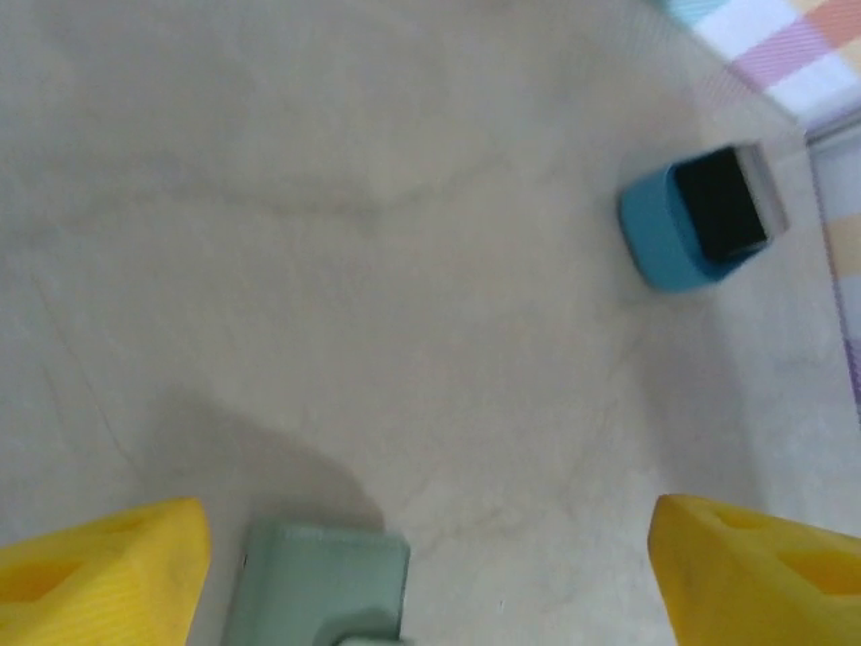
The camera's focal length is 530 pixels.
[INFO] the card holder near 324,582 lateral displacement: left 4.2 centimetres
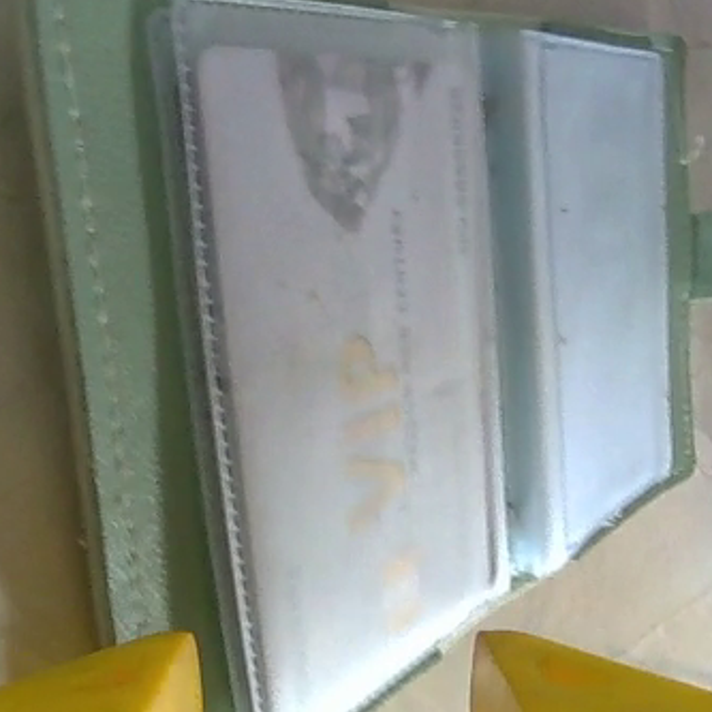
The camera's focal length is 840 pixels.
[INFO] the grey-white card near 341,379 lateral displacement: right 0.1 centimetres
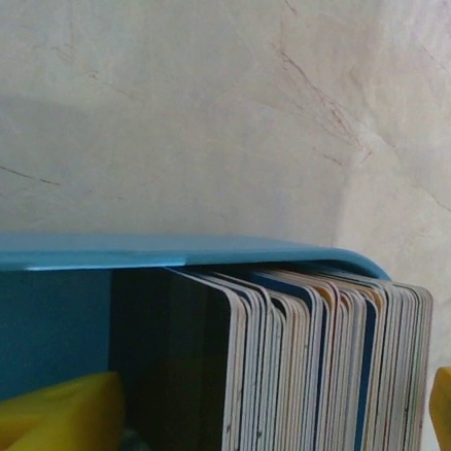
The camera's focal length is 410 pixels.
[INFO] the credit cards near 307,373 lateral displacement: right 0.5 centimetres
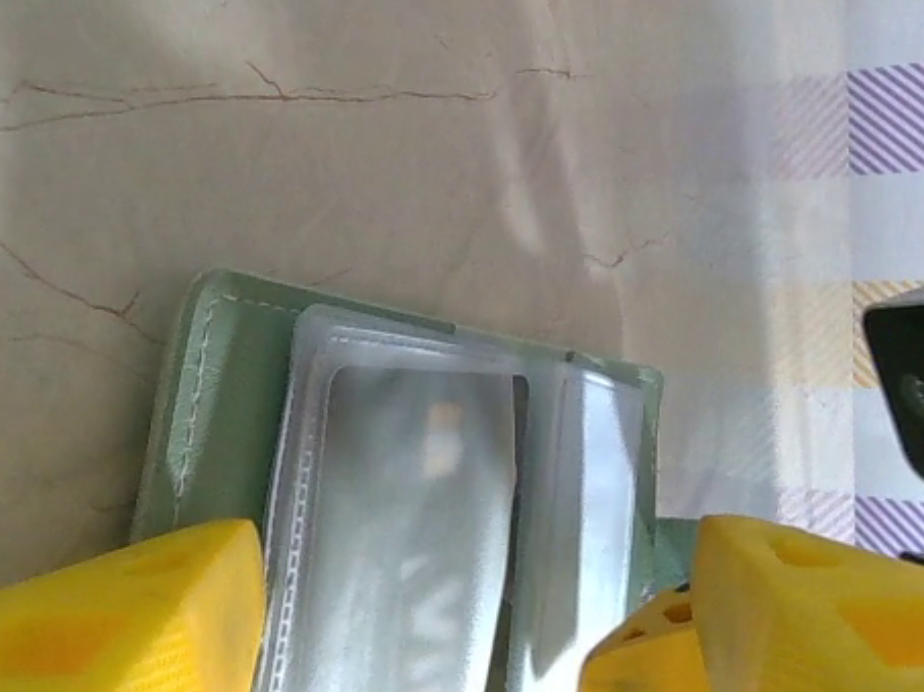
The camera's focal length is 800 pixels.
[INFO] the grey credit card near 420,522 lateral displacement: left 0.8 centimetres
